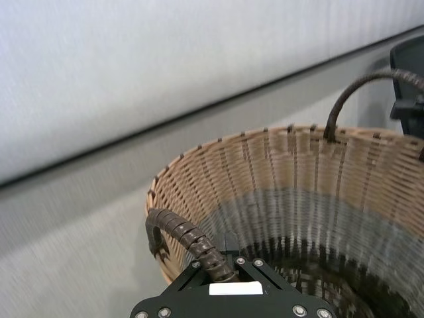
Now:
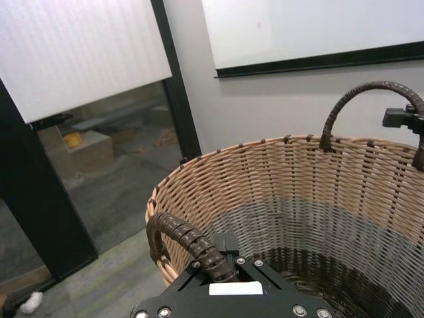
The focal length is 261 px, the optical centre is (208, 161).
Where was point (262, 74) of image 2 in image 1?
hidden
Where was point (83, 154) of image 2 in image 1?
hidden
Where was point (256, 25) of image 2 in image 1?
out of view
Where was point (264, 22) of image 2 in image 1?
out of view
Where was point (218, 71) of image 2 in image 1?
hidden
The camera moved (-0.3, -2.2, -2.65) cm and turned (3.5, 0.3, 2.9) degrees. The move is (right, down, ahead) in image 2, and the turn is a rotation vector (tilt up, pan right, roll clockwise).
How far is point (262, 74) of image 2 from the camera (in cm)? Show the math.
In image 1: hidden, so can't triangulate
Depth ≈ 138.0 cm
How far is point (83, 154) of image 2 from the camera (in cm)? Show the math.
In image 1: hidden, so can't triangulate
Depth ≈ 163.3 cm
